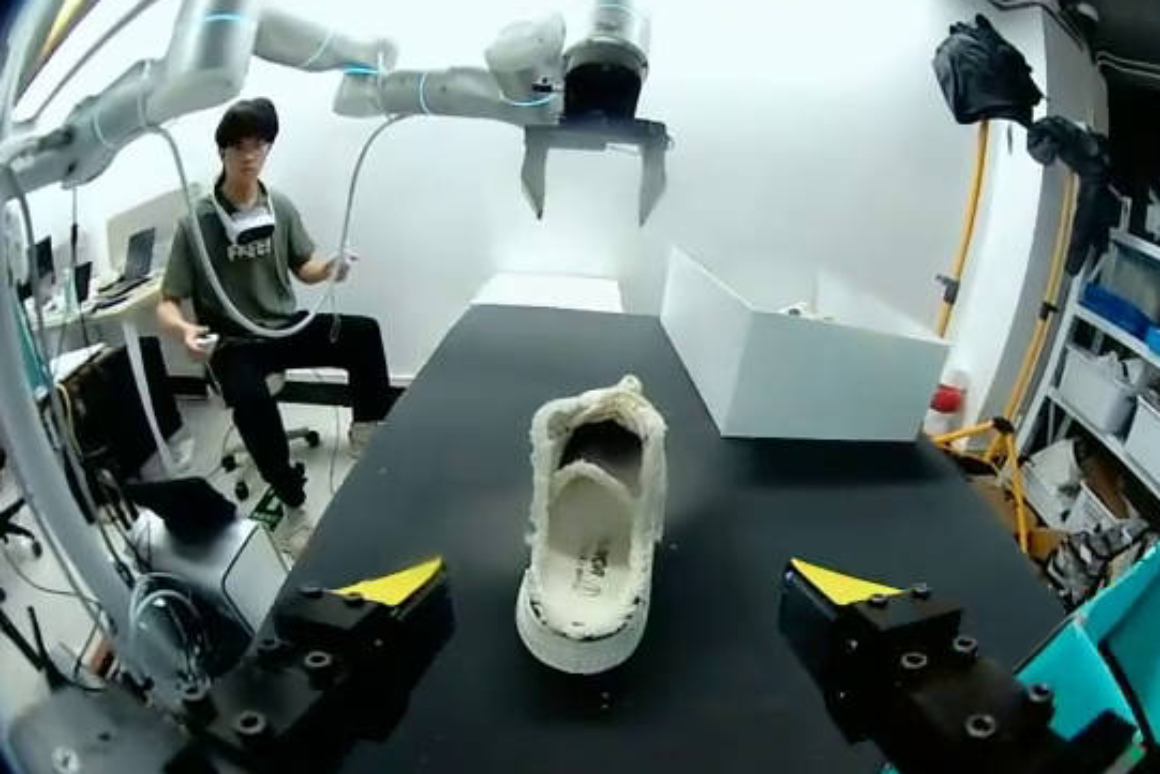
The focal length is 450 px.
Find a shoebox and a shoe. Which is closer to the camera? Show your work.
Shoebox: at (792, 352), depth ≈ 43.2 cm
Shoe: at (586, 468), depth ≈ 27.6 cm
Depths: 27.6 < 43.2
Closer: shoe
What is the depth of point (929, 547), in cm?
33.6
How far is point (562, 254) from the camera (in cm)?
157.4
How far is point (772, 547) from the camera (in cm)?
33.4
